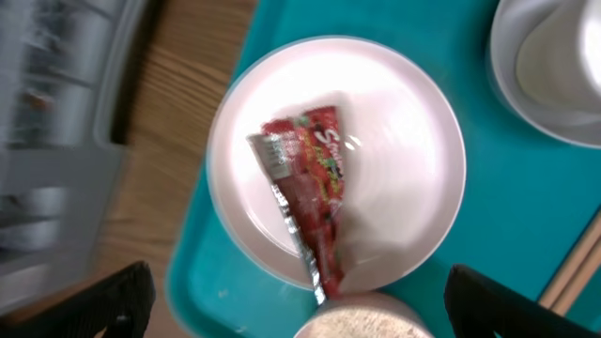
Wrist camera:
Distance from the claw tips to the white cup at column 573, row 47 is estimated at 14.8 centimeters.
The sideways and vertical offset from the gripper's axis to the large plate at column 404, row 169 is 7.9 centimeters right and 2.4 centimeters down.
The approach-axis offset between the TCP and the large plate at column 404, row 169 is 13.5 centimeters.
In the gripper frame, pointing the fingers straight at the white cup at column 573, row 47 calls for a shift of 11.6 centimeters right and 6.4 centimeters up.
